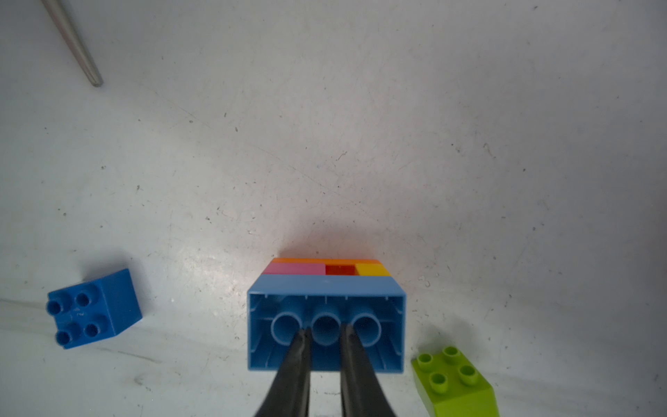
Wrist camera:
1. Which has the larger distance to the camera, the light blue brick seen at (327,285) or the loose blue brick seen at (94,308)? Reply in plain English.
My answer is the loose blue brick.
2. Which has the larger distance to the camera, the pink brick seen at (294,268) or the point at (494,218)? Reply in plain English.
My answer is the point at (494,218).
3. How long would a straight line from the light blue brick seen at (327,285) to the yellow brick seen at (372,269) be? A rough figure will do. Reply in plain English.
About 32 mm, straight-line.
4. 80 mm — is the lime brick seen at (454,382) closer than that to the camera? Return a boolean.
false
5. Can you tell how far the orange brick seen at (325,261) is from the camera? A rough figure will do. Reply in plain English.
137 mm or so.
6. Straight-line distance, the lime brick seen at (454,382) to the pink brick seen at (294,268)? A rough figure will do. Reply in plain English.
It's about 104 mm.
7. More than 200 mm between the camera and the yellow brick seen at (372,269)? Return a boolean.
false
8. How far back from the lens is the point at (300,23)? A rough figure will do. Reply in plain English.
Roughly 135 mm from the viewpoint.
